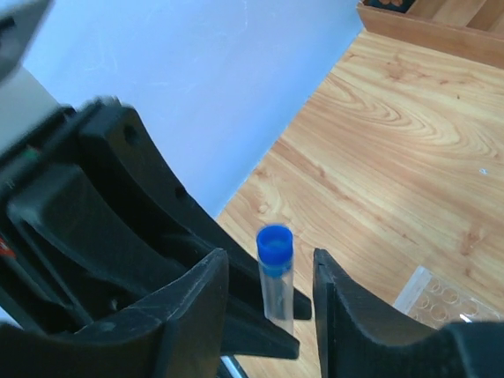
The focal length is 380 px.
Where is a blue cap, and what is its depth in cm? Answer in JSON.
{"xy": [274, 240], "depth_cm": 13.2}
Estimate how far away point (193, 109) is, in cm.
54.5
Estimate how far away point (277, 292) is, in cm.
14.8
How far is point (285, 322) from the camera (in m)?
0.165
